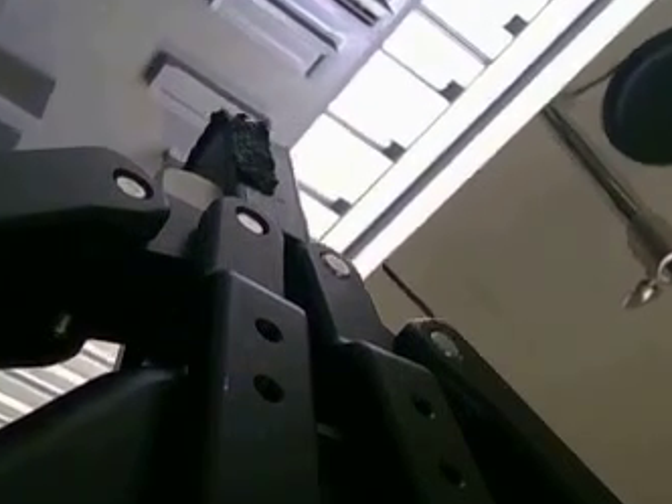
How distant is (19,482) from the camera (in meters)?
0.07

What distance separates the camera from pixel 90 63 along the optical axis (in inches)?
13.19

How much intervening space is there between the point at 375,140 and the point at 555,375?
4.453 ft

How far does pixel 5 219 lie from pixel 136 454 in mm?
31

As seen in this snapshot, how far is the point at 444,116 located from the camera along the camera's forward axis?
385 millimetres

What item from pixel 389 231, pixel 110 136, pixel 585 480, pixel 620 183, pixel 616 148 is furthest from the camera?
pixel 616 148

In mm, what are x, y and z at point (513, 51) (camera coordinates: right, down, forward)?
(79, -91, 369)

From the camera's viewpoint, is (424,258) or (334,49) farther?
(424,258)

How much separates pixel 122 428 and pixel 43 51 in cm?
29.2

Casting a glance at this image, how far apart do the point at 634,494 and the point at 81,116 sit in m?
1.85

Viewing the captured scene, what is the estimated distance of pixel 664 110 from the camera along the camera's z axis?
1276mm

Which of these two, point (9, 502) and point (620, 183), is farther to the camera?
point (620, 183)

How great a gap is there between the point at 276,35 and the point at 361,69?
0.04m

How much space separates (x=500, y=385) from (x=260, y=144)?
0.213ft

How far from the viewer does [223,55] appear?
34.1cm

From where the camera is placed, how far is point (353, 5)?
32.9cm

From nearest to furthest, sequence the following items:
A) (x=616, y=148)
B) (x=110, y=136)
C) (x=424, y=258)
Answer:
(x=110, y=136) < (x=616, y=148) < (x=424, y=258)

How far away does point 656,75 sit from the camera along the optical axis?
123.6 centimetres

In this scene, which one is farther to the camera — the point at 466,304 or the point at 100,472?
the point at 466,304

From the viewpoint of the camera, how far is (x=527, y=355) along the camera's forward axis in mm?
1608

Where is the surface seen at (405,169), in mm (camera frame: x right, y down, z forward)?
(33, -41, 400)

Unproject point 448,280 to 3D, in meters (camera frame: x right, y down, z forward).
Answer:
(0.193, 0.047, 1.464)

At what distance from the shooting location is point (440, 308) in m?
1.50
